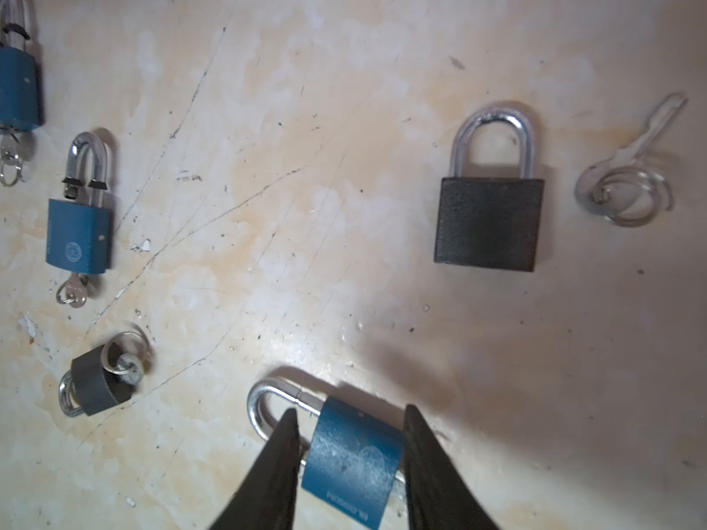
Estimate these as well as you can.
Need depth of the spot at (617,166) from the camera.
9.6 cm
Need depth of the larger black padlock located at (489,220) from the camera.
9.8 cm
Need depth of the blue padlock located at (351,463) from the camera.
11.7 cm
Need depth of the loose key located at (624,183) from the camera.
9.6 cm
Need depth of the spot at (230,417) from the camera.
14.8 cm
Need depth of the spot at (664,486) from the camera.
9.9 cm
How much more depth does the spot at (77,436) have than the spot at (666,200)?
9.2 cm
